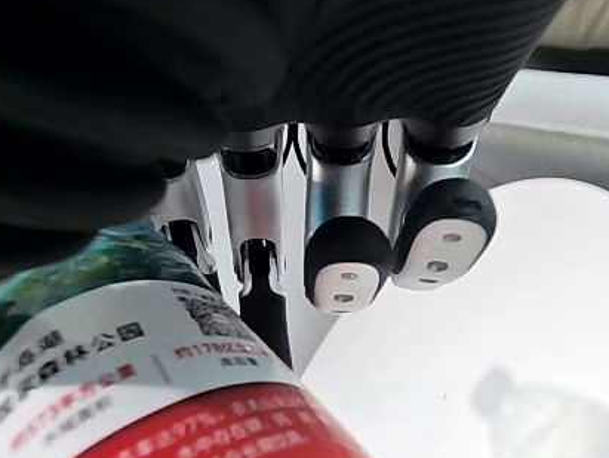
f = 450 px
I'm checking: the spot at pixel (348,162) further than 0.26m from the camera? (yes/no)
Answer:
No
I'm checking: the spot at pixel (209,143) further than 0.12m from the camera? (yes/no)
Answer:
No
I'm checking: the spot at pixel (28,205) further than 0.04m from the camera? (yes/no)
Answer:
Yes
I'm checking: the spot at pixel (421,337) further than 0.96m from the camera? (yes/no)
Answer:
No
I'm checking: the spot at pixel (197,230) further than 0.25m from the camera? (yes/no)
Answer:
No
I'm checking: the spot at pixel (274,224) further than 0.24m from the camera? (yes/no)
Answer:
No
